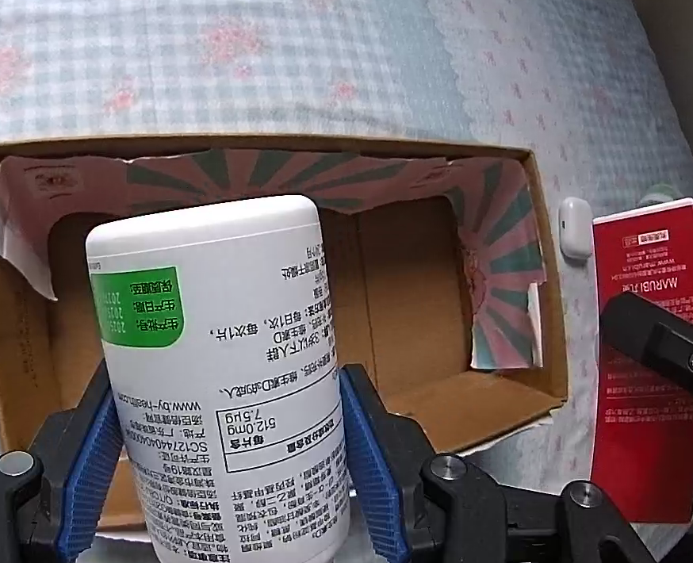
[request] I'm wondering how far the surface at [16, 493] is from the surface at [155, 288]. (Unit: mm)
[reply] 43 mm
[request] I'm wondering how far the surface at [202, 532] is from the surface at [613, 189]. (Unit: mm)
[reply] 523 mm
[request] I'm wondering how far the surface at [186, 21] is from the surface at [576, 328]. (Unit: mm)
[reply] 415 mm
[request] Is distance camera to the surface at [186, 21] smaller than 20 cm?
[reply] no
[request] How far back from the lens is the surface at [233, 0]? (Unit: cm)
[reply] 31.4 cm
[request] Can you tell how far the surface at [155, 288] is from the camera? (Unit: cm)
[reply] 7.5 cm
